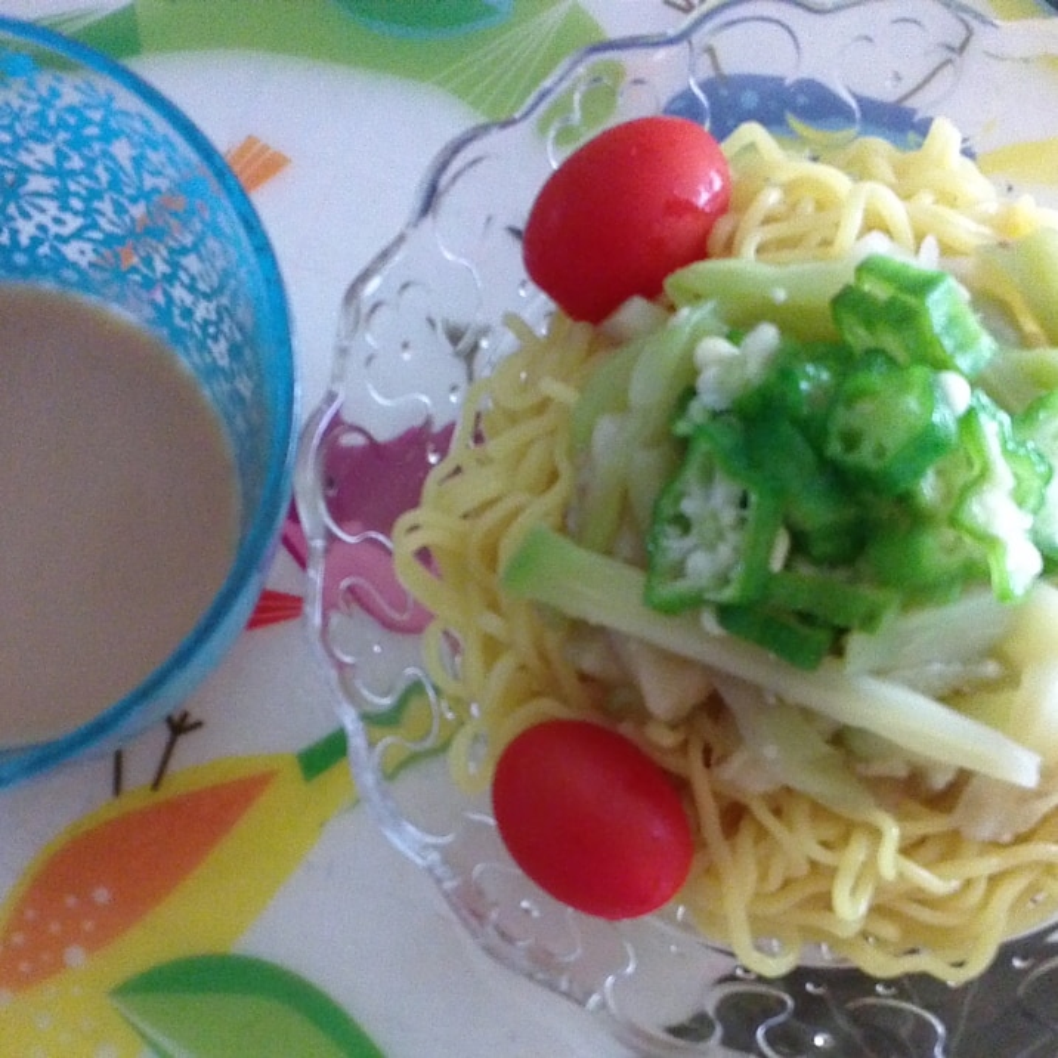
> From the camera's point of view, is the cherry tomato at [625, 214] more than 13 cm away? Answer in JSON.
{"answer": true}
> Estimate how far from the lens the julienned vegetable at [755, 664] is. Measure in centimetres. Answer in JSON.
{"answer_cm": 22.3}
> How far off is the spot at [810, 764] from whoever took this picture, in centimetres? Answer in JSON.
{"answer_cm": 22.5}
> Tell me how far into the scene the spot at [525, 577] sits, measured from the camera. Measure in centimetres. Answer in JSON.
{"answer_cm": 23.1}
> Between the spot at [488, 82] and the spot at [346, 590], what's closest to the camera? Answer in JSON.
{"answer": "spot at [346, 590]"}
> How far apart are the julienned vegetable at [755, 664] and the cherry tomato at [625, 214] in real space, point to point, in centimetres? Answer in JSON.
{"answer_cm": 6.2}
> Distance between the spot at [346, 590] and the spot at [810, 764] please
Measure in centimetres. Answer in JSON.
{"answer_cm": 7.2}
